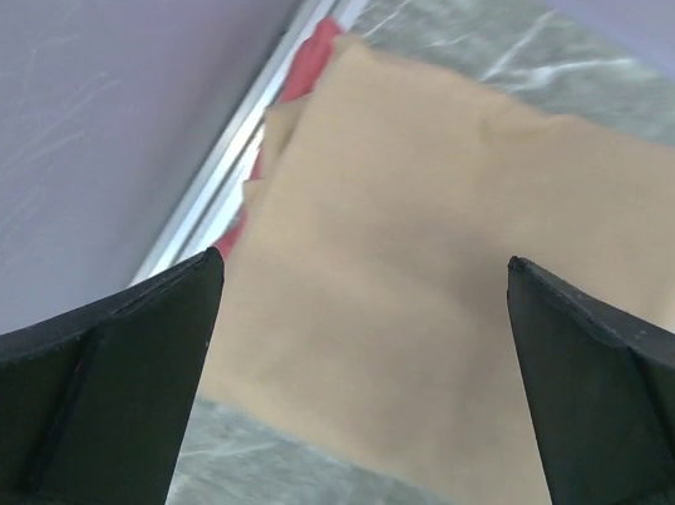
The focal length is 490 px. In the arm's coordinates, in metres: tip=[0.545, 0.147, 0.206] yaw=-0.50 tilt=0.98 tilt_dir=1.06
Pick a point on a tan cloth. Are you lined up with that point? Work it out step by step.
Tan cloth: at (364, 341)
Where the gripper would land, going straight down: (371, 261)
Gap right in the picture: about -0.003 m
Gap up in the picture: about -0.044 m
Picture right, in the arm's axes = (cos(yaw), sin(yaw)) = (cos(-0.50), sin(-0.50)) = (0.878, -0.479)
Picture up, in the arm's axes = (-sin(yaw), cos(yaw)) = (0.479, 0.878)
Move = gap right * picture right + gap up * picture up = -0.003 * (0.878, -0.479) + (-0.044) * (0.479, 0.878) = (-0.024, -0.037) m
Goal = tip + move = (0.545, 0.147) + (-0.024, -0.037) = (0.521, 0.110) m
Distance to move = sqrt((-0.024)^2 + (-0.037)^2) = 0.044 m
Lined up (within 0.02 m)? 0.044 >= 0.02, so no
